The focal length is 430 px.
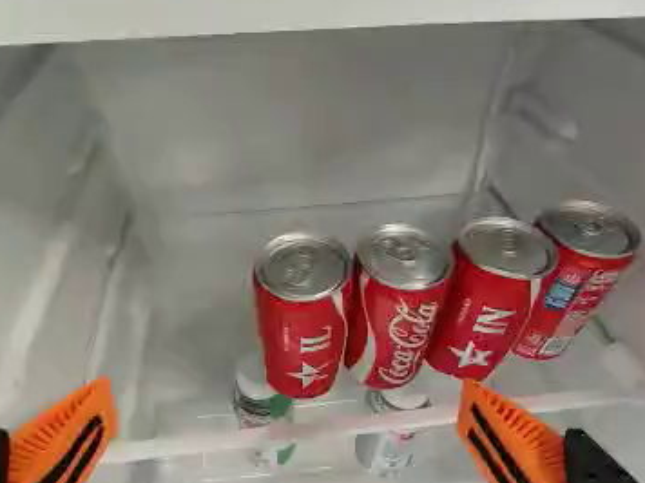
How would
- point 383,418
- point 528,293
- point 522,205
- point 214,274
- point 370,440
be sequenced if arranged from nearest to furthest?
1. point 528,293
2. point 383,418
3. point 370,440
4. point 522,205
5. point 214,274

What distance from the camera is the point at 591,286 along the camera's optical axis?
0.871 feet

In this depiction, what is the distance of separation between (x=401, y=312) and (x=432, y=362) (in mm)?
80

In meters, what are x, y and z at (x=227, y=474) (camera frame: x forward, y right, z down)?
(0.408, -0.096, 0.237)

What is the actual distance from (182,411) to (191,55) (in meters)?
0.360

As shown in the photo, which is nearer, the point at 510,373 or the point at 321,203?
the point at 510,373

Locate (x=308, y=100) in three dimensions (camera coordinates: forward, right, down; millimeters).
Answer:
(409, -14, -125)

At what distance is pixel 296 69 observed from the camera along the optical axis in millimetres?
393

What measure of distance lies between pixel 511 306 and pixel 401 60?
251 millimetres

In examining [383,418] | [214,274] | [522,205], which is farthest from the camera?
[214,274]

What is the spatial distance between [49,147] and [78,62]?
103 millimetres

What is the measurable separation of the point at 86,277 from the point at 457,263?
0.860ft

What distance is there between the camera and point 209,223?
0.463m

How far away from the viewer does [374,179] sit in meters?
0.469

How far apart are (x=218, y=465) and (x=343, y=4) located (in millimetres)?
427

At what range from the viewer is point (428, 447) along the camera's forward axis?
0.414 metres

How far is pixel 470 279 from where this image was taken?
0.251 metres

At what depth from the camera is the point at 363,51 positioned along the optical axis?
0.395 metres

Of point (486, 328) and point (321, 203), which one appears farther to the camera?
point (321, 203)

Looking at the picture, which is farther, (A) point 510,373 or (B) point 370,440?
(B) point 370,440

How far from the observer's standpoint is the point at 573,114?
1.202ft

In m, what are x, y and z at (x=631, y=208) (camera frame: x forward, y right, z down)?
(0.313, 0.207, -0.020)

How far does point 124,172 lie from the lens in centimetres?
41.5
